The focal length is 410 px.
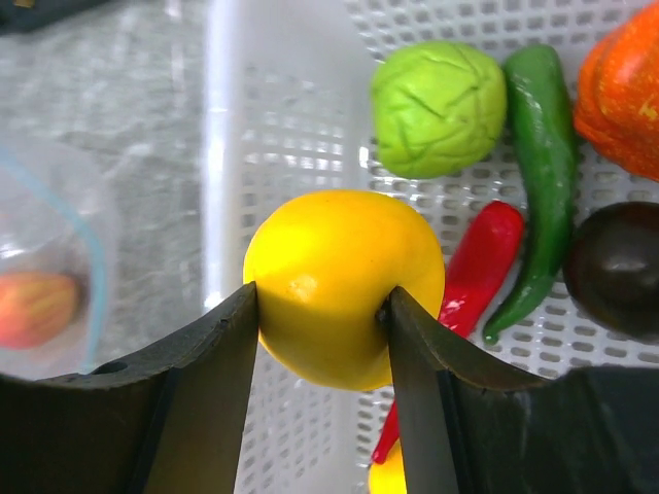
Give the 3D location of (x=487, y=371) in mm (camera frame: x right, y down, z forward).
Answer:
(27, 23, 73)

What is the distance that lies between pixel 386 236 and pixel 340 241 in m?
0.016

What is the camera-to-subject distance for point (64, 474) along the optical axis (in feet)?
0.157

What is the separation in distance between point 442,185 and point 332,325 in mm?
148

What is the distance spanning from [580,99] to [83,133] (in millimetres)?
397

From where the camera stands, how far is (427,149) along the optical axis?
189 mm

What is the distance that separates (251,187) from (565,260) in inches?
6.17

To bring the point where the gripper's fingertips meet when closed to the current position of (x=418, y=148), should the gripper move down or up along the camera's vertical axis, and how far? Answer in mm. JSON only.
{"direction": "up", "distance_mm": 64}

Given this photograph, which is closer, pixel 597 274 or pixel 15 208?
pixel 597 274

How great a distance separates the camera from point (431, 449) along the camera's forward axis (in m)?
0.075

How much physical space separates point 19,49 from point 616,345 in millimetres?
555

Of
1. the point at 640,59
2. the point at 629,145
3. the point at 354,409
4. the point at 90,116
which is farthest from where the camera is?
the point at 90,116

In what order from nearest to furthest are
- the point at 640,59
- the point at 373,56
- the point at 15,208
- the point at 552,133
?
the point at 640,59 → the point at 552,133 → the point at 373,56 → the point at 15,208

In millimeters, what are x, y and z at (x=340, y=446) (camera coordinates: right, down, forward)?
(2, 147, 293)

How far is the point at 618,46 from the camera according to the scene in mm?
153

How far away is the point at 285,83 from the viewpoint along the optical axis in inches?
8.12

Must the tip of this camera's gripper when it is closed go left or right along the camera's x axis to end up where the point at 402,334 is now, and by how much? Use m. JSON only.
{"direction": "right", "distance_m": 0.023}

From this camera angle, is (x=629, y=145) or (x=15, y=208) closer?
(x=629, y=145)

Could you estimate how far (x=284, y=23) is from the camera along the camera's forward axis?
19.4cm

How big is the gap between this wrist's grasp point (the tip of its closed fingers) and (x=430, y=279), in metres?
0.041

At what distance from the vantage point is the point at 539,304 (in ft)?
0.711

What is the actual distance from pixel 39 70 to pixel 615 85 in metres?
0.470

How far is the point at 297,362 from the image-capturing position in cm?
14.1

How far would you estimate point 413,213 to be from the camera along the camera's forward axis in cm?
15.3

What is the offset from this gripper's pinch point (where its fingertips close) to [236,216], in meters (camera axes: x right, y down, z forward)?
(-0.044, -0.032, 0.047)

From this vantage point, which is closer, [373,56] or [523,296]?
[523,296]

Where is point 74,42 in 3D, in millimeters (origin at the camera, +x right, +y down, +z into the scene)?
(-239, -184, 363)
